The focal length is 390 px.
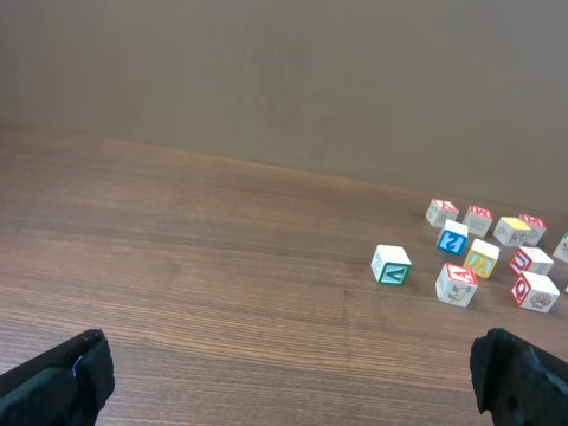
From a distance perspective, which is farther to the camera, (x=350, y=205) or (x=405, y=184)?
(x=405, y=184)

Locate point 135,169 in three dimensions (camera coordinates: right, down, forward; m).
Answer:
(-0.203, -0.059, 0.534)

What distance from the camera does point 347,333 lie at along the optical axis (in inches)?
13.04

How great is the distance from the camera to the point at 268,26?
0.524 meters

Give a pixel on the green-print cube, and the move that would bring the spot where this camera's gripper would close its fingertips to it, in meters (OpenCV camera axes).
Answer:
(391, 265), offset (0.107, 0.020, 0.295)

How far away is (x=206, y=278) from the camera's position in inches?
14.34

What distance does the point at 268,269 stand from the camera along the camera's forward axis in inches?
15.40

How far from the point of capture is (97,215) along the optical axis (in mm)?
425

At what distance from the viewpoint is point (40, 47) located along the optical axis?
555 millimetres

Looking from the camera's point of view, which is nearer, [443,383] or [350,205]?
[443,383]

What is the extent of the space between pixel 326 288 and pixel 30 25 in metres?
0.542

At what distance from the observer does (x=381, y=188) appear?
614 millimetres

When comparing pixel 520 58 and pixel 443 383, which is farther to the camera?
pixel 520 58

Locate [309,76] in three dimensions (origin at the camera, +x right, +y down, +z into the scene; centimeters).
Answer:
(3.7, -19.7, 55.3)

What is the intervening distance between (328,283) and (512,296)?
21.2cm

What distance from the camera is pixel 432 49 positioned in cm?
52.4

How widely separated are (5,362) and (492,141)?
2.103 feet
